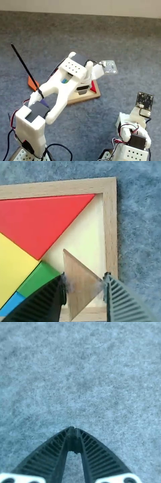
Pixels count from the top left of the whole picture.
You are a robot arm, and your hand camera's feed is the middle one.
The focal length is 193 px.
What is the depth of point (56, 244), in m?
0.16
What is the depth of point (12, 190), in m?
0.14
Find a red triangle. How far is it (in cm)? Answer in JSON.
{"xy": [30, 220], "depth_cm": 14.5}
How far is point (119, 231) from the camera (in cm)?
15.2
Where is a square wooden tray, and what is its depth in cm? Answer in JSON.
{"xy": [110, 225], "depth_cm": 14.2}
